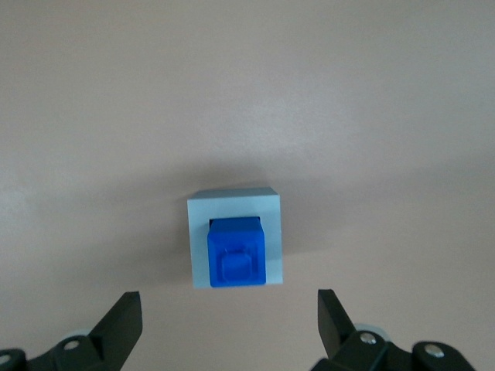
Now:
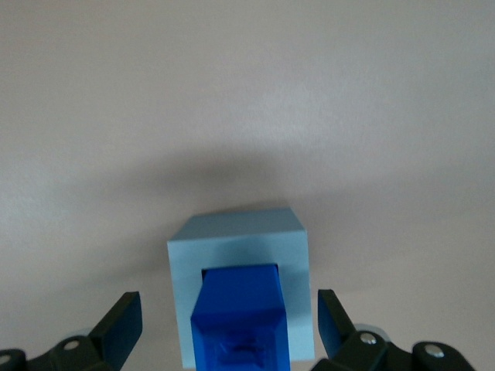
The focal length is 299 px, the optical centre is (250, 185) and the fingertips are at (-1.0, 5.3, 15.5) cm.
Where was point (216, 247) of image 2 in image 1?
[219, 205]
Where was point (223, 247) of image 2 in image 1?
[224, 205]
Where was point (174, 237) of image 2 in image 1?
[191, 198]
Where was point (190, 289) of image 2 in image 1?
[201, 233]
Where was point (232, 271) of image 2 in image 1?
[230, 220]
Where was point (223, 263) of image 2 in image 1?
[223, 216]
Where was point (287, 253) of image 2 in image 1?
[266, 209]
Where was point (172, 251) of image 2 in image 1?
[190, 207]
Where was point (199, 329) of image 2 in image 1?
[212, 241]
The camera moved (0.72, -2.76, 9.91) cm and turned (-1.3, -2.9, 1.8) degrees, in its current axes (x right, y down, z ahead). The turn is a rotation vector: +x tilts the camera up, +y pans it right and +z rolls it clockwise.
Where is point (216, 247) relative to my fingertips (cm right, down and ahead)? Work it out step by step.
In image 1: (219, 205)
Lens distortion: small
With the camera's turn undone = (219, 205) rotated by (1.3, 2.9, -1.8) degrees = (235, 199)
Shift in y = 199 - 247 = -48 px
Pixels from centre = 199 - 185 = 14 px
Depth = (focal length × move down - pixels from centre × move ahead) / shift = (299 × (-2.76) - 14 × 9.91) / (-48) = (-825.24 - 138.74) / (-48) = -963.98 / (-48) = 20.1 cm
Right of the camera = (x - centre x) × depth / focal length = (216 - 250) × 20.1 / 299 = -2.3 cm
Down from the camera = (y - centre y) × depth / focal length = (247 - 185) × 20.1 / 299 = 4.2 cm
Offset = (right, down, depth) - fingertips = (-2.3, 4.2, 20.1) - (-1.0, 5.3, 15.5) = (-1.3, -1.1, 4.6) cm
Between the fingers? no
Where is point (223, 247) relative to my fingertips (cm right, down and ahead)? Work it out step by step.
In image 1: (224, 205)
Lens distortion: small
With the camera's turn undone = (224, 205) rotated by (1.3, 2.9, -1.8) degrees = (240, 199)
Shift in y = 199 - 247 = -48 px
Pixels from centre = 199 - 185 = 14 px
Depth = (focal length × move down - pixels from centre × move ahead) / shift = (299 × (-2.76) - 14 × 9.91) / (-48) = (-825.24 - 138.74) / (-48) = -963.98 / (-48) = 20.1 cm
Right of the camera = (x - centre x) × depth / focal length = (223 - 250) × 20.1 / 299 = -1.8 cm
Down from the camera = (y - centre y) × depth / focal length = (247 - 185) × 20.1 / 299 = 4.2 cm
Offset = (right, down, depth) - fingertips = (-1.8, 4.2, 20.1) - (-1.0, 5.3, 15.5) = (-0.8, -1.1, 4.6) cm
Between the fingers? no
